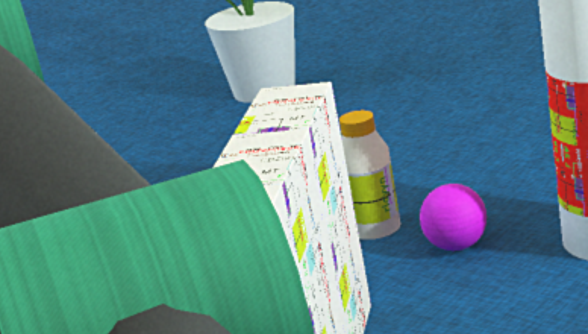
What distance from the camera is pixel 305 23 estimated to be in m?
1.773

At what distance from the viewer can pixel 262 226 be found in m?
0.377

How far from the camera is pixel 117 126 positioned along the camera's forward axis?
151.7 centimetres

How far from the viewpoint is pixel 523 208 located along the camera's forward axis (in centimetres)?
112.9

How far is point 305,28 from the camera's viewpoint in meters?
1.753

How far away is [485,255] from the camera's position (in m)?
1.060

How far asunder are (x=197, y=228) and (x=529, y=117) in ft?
3.236

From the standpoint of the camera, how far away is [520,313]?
0.965 metres

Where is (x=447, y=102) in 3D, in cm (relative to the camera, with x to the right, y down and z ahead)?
(16.9, -7.1, 140.3)

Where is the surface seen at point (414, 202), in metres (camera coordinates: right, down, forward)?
(0.111, 0.033, 1.182)

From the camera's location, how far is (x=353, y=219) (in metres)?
0.982

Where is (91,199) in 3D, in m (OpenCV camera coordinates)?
(-0.063, 0.010, 0.408)

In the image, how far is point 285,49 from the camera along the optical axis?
58.76 inches
